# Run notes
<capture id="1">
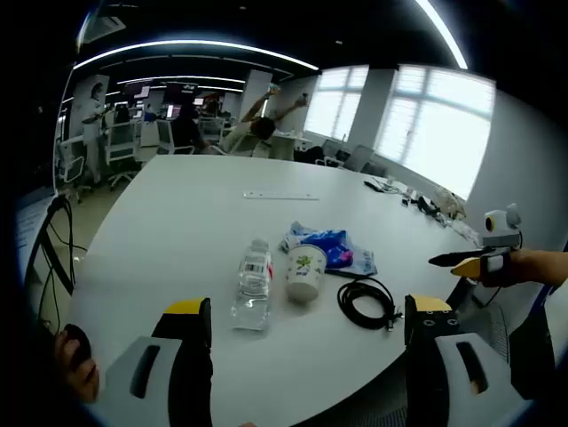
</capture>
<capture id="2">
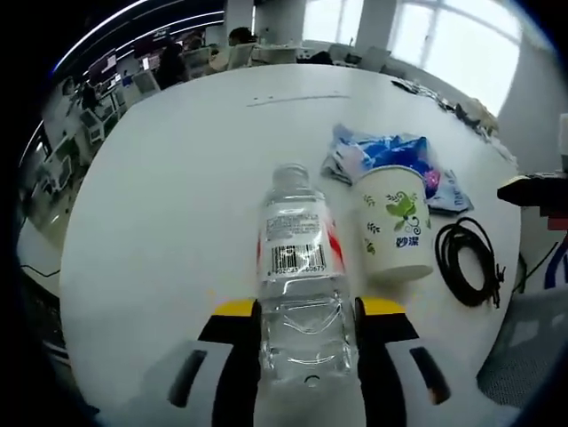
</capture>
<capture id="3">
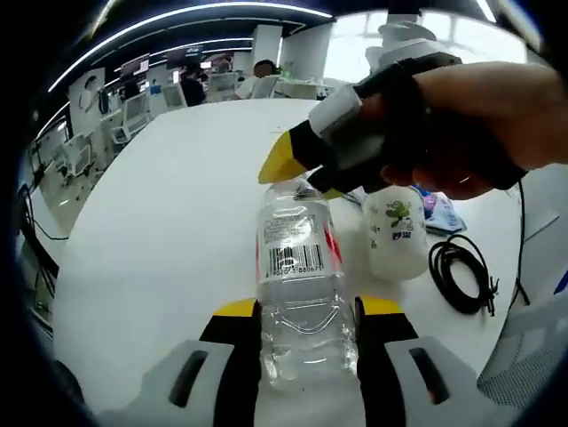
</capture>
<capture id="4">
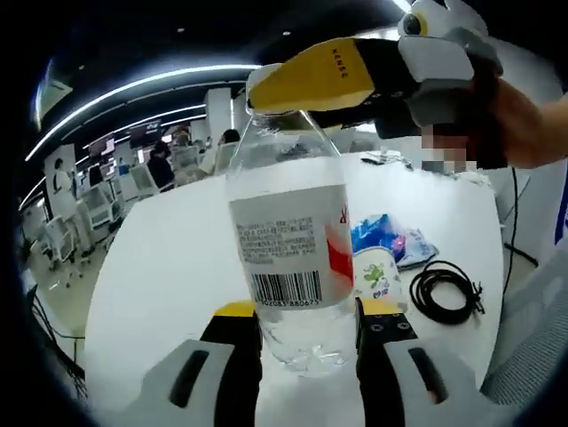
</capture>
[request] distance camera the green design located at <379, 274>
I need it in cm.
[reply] 19.1 cm
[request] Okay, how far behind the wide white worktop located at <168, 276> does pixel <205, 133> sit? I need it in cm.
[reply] 472.4 cm
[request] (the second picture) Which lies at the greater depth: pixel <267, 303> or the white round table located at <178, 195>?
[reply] The white round table located at <178, 195>
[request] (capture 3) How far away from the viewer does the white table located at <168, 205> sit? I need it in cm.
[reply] 20.5 cm
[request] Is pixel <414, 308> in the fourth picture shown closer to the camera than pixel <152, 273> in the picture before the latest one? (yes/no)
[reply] No
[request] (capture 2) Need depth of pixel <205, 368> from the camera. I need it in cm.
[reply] 4.6 cm
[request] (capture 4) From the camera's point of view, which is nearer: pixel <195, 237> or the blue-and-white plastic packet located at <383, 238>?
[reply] The blue-and-white plastic packet located at <383, 238>
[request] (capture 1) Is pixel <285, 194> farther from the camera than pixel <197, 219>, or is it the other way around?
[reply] Pixel <285, 194>
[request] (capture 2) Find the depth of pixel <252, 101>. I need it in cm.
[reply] 35.0 cm
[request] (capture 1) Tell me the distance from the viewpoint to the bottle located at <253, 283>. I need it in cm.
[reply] 25.5 cm
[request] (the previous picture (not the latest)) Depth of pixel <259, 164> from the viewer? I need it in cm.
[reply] 29.7 cm
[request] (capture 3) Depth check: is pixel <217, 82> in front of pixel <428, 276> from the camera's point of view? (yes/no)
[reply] No
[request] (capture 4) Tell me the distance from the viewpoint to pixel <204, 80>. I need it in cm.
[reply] 344.4 cm
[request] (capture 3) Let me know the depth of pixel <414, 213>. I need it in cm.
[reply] 15.2 cm
